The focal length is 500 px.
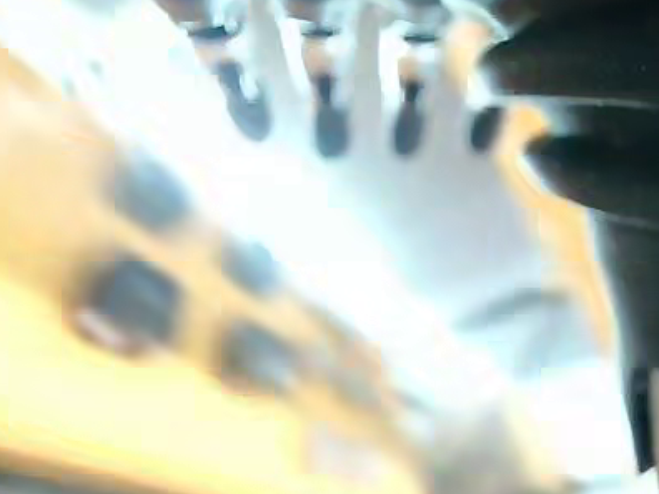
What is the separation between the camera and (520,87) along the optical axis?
0.060 m

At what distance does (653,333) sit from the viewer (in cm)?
6.2

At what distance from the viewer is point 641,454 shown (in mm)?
72

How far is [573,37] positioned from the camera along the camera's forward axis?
0.053 m

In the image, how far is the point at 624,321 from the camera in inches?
2.53

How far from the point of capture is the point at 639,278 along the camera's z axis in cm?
6.0

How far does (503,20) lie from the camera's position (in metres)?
0.059

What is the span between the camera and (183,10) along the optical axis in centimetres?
8.7
